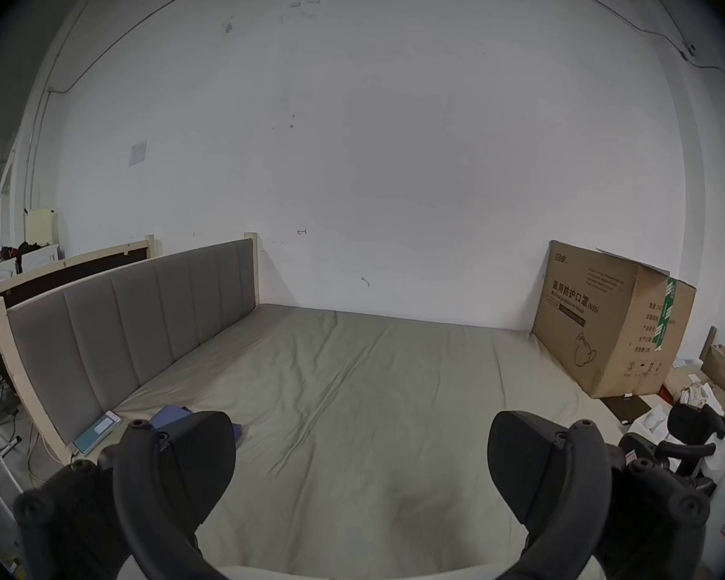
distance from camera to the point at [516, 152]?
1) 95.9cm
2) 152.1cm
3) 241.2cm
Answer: 1
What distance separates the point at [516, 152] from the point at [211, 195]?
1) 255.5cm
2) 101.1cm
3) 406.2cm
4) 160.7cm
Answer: 4
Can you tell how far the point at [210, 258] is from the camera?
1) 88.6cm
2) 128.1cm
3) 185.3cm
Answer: 1
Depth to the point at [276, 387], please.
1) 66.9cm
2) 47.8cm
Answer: 1
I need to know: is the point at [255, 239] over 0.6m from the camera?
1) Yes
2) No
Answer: 1
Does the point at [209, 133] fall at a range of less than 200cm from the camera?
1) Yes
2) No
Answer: 1
